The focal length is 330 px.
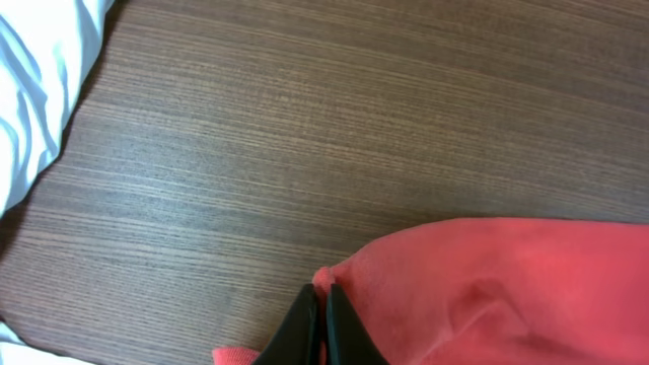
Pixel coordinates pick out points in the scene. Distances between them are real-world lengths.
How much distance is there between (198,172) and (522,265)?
8.51 inches

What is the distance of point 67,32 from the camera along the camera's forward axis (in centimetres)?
20.5

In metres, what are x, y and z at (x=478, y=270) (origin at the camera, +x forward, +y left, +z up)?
(0.206, -0.096, -0.055)

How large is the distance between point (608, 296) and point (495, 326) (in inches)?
3.14

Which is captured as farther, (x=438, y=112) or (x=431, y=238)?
(x=438, y=112)

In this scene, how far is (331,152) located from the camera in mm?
219

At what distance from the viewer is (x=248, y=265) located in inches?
8.03

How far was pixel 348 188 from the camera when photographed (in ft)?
0.709

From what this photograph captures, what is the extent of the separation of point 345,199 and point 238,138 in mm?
80

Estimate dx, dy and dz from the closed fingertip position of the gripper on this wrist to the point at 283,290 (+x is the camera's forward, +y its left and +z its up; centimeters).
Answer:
(10.8, 2.5, -3.3)

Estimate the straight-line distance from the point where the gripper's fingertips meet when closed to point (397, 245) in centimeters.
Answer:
12.1

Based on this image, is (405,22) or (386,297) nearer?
(386,297)

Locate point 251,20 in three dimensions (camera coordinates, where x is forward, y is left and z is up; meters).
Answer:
(0.229, 0.051, 0.114)

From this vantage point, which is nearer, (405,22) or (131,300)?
(131,300)

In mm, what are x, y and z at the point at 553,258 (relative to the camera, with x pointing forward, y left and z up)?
(212, -149, -49)

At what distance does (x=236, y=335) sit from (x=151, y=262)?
68 mm

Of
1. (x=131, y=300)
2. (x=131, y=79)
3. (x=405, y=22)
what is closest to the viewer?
(x=131, y=300)

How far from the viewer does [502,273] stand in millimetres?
207

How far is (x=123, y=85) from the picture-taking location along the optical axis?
0.706 ft

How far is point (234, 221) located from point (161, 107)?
89mm

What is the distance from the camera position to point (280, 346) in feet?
0.200

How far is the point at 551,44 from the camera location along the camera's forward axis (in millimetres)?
245

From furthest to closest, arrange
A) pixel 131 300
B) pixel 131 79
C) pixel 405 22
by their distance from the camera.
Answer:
pixel 405 22
pixel 131 79
pixel 131 300

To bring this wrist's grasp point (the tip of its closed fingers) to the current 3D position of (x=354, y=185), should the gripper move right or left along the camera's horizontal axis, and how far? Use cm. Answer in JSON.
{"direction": "right", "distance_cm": 2.0}

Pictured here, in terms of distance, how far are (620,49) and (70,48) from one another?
0.389 m

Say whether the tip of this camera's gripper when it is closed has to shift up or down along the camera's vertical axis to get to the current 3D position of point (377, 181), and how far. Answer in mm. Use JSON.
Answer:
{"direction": "up", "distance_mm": 34}

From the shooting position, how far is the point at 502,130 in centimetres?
23.1
